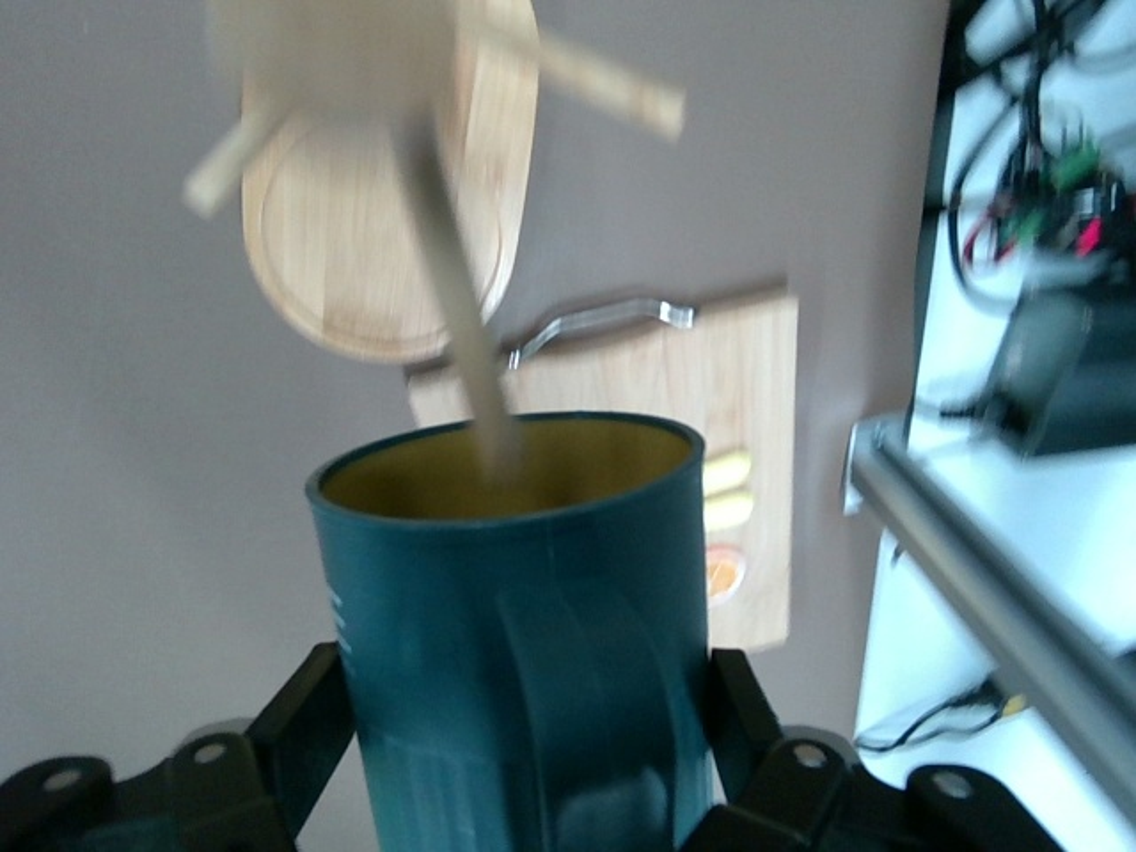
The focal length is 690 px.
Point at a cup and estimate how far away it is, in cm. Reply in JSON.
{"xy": [522, 620], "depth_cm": 10.6}
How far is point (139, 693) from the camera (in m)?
0.52
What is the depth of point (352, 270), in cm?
36.2
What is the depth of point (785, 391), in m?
0.45
